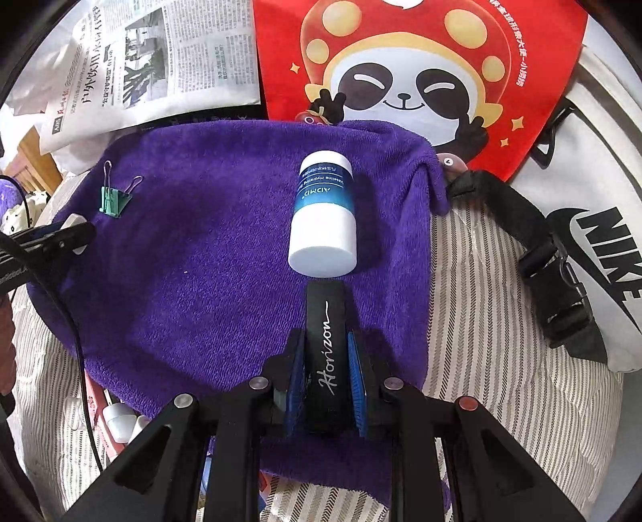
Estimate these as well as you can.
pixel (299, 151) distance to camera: 0.173 m
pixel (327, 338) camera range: 0.117 m
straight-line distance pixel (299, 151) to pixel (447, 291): 0.148 m
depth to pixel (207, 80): 0.149 m
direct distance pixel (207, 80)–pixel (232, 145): 0.073 m
